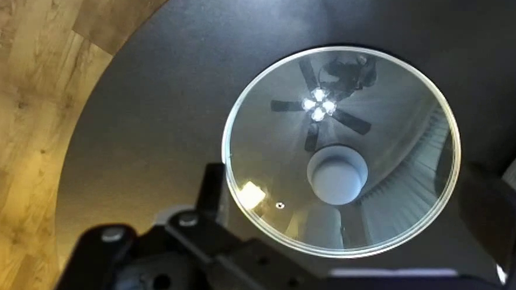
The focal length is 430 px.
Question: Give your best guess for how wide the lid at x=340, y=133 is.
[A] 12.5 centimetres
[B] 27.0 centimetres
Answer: B

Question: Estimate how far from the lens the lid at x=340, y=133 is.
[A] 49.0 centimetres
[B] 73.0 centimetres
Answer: A

